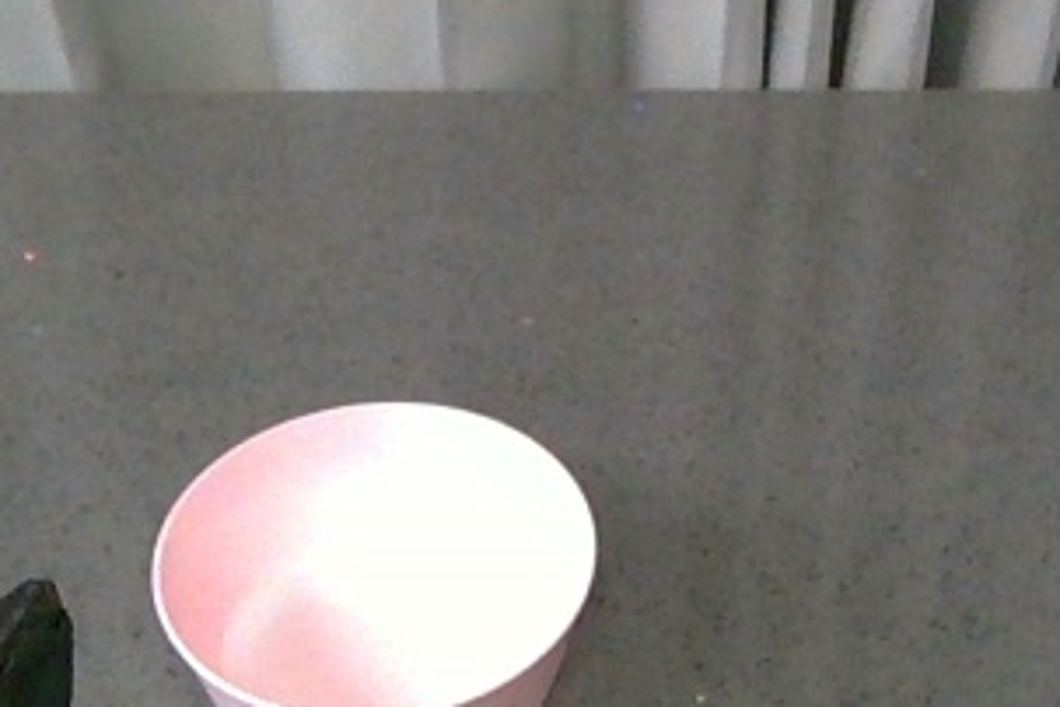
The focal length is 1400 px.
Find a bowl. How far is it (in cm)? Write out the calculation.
Position in the image: (372, 579)
Edges: (214, 703), (560, 466)
Span in the image = sqrt((560 - 214)^2 + (703 - 466)^2) = 419 px
Physical span ≈ 12.1 cm
Distance from the camera = focal length * physical span / span in the image = 1400 * 12.1 / 419 = 40.4 cm
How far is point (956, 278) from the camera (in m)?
0.584
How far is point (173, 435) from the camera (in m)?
0.498
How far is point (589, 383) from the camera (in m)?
0.523
